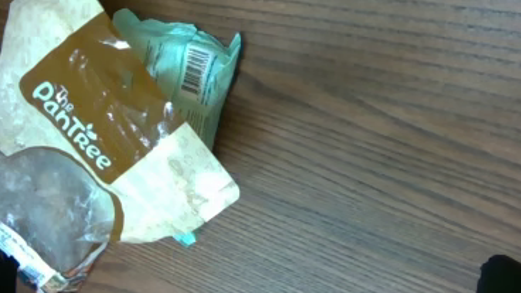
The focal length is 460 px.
- How far in front of the end effector tip, along its axis, is the barcode label at (198, 60)? No need to be exact.
- 17 cm
- left or right for the barcode label at (198, 60)
- Left
